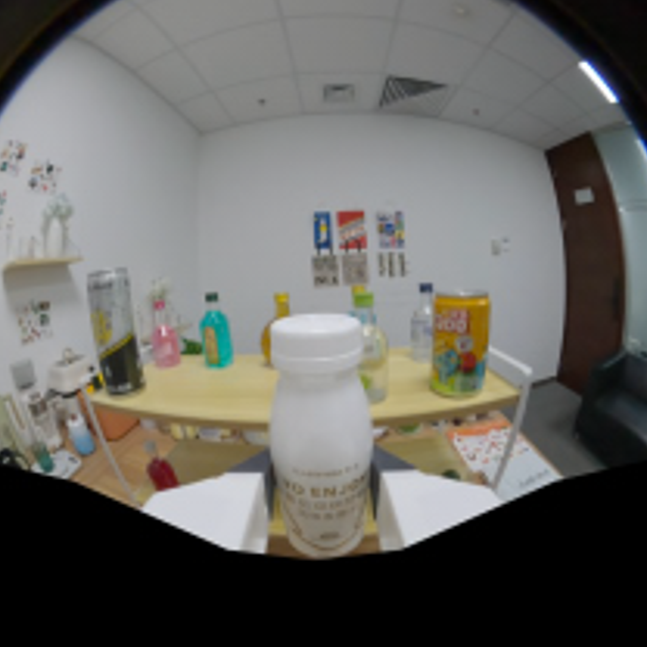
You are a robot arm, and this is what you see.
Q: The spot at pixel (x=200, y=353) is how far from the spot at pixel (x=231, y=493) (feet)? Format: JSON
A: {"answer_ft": 4.9}
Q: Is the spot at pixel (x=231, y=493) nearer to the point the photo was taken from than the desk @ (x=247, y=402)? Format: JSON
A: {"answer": true}
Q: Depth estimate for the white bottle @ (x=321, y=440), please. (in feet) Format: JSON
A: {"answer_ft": 0.3}
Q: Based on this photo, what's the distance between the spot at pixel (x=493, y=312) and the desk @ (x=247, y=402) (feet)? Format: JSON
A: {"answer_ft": 7.8}
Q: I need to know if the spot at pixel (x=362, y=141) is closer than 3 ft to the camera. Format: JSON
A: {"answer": false}
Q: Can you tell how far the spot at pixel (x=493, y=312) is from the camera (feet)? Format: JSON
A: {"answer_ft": 6.7}
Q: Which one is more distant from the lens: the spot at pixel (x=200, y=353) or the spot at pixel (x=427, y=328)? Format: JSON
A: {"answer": "spot at pixel (x=200, y=353)"}
